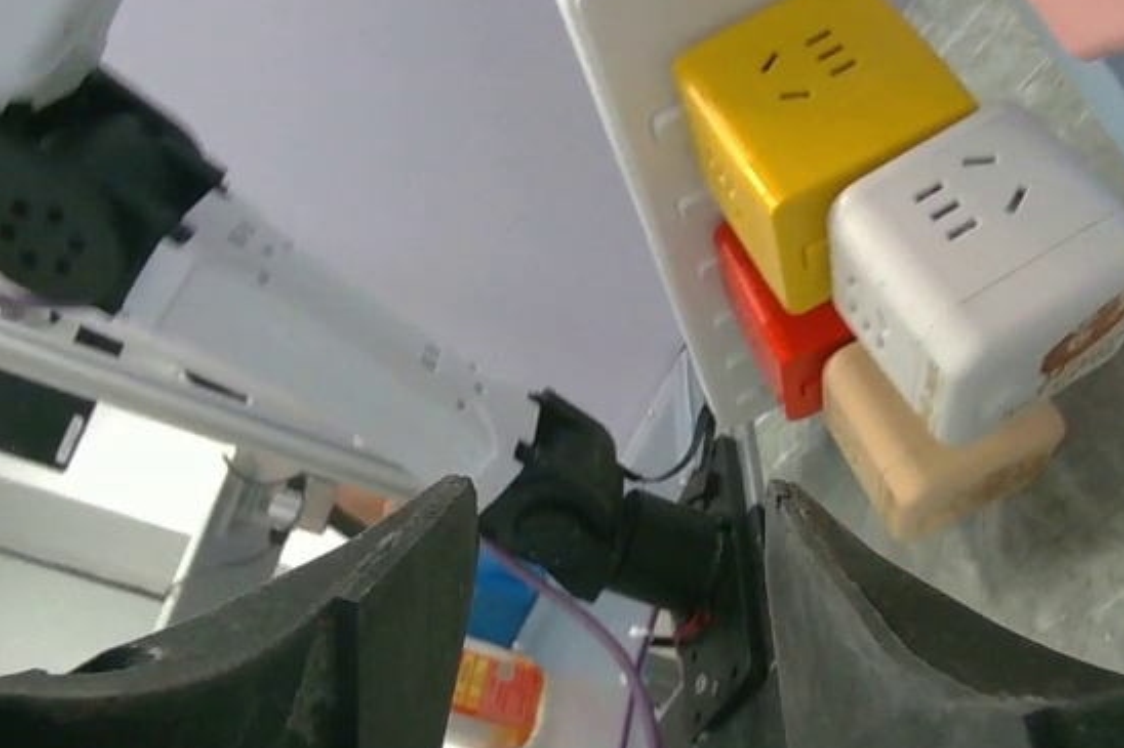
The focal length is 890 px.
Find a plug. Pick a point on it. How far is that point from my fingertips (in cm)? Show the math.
Where the fingertips would meet: at (619, 493), depth ≈ 14.9 cm
Plug: at (815, 89), depth ≈ 22.5 cm
Forward = object depth - fingertip depth = 22.5 - 14.9 = 7.6 cm
Right of the fingertips ≈ 4.7 cm
Down from the fingertips ≈ -9.3 cm
Straight-line distance = √(forward² + right² + down²) = √(7.6² + 4.7² + (-9.3)²) = 12.9 cm
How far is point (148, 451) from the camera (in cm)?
282.7
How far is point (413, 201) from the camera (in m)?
0.72
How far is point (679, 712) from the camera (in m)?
0.51
